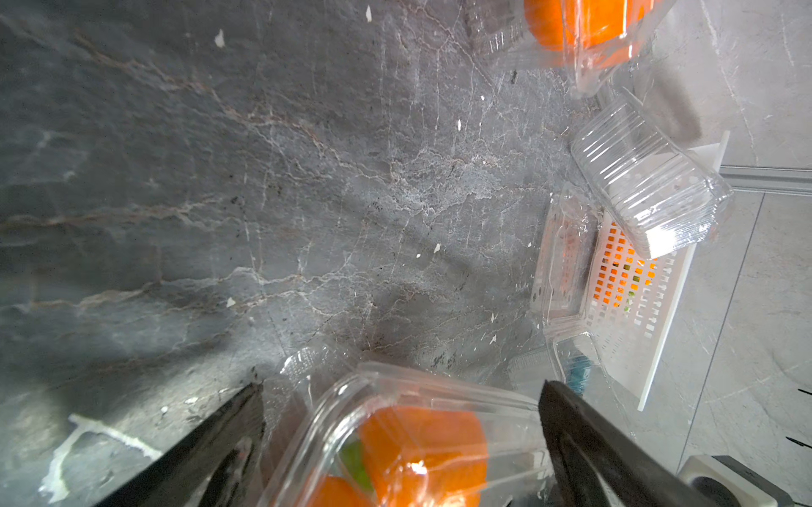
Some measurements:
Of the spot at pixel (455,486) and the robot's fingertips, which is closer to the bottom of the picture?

the spot at pixel (455,486)

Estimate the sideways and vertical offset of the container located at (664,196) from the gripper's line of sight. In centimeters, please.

20.6cm right, 1.7cm up

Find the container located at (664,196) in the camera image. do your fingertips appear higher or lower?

lower

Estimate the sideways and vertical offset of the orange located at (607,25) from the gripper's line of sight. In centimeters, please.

8.8cm right, 11.1cm up

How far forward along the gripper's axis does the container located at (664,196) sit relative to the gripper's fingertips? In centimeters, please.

approximately 15.4cm

